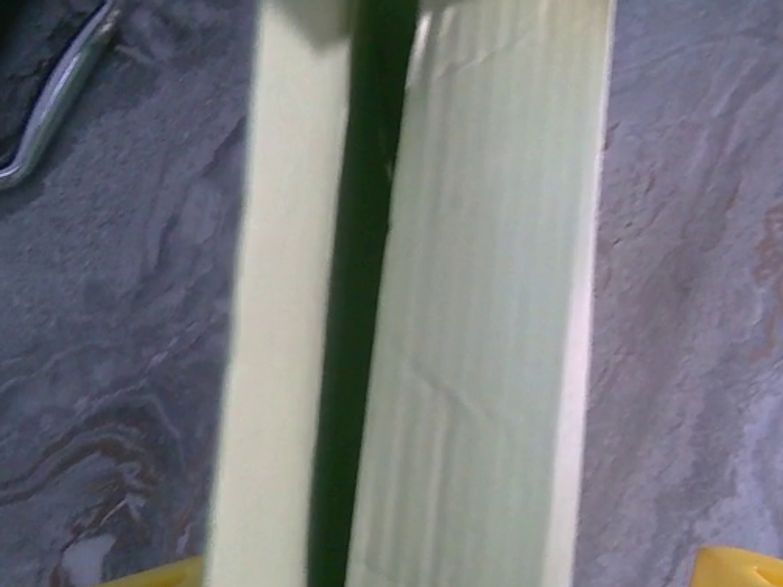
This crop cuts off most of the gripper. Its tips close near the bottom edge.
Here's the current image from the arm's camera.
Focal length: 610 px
Measured from the fingertips in the gripper frame, the box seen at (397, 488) lies 0.8 cm to the left, 2.8 cm up and 1.2 cm back.
Straight-line range from the fingertips to the metal handle: 24.4 cm.
